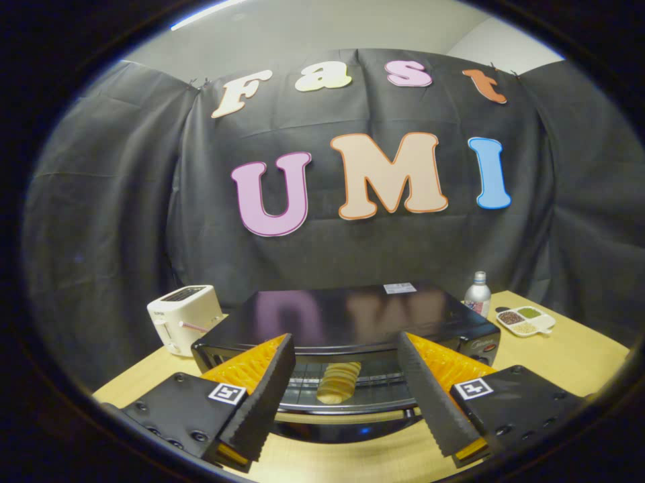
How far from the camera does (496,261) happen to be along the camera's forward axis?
602 mm

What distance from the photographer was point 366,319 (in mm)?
235

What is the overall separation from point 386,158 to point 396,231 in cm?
27.0

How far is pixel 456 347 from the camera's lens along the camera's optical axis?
155mm

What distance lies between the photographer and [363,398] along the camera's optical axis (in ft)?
0.776

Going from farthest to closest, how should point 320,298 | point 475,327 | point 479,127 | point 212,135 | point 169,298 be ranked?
point 212,135, point 479,127, point 169,298, point 320,298, point 475,327

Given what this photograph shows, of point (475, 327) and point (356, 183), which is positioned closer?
point (475, 327)

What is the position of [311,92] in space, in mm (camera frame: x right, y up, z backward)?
(-66, 662, -659)

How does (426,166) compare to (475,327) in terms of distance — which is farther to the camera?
(426,166)

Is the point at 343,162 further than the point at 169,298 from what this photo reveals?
Yes

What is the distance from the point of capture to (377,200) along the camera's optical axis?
64.6 cm

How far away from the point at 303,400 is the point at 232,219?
2.237 ft

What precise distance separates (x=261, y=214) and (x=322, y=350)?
24.22 inches

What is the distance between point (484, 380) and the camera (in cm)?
5.2

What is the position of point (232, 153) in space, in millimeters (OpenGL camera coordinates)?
(-354, 383, -732)

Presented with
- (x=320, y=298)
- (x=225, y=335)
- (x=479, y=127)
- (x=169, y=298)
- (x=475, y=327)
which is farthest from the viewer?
(x=479, y=127)

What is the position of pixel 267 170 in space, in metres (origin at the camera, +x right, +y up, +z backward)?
(-0.195, 0.278, -0.705)

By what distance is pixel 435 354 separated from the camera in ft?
0.307

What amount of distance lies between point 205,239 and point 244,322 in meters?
0.638

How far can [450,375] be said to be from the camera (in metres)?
0.071

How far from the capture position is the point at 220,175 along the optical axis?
0.745m

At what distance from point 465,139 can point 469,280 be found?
0.583 m

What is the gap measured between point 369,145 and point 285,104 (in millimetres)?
393
